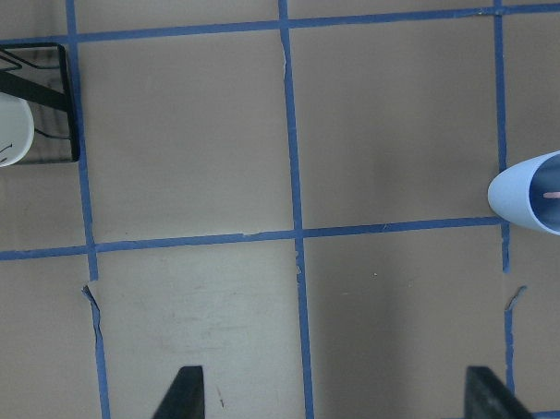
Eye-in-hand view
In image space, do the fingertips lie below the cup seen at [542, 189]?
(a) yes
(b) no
(a) yes
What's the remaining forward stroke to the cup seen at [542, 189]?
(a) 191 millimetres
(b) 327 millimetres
(b) 327 millimetres
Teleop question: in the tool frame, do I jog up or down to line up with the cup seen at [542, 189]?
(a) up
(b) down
(a) up
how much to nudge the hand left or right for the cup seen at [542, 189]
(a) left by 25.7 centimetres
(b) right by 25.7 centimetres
(b) right by 25.7 centimetres
